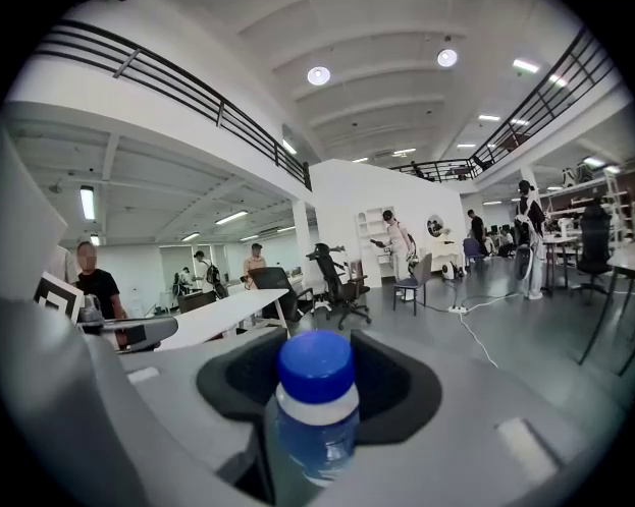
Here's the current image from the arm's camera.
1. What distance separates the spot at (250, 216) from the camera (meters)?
4.73 metres
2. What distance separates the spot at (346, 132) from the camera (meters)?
5.48 metres
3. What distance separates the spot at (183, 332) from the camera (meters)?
0.66 metres
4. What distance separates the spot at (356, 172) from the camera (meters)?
3.82 metres
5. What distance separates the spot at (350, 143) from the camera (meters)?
6.14 metres
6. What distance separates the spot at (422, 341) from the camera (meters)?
1.25 metres
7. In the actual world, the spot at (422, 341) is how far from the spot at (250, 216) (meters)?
5.21 metres
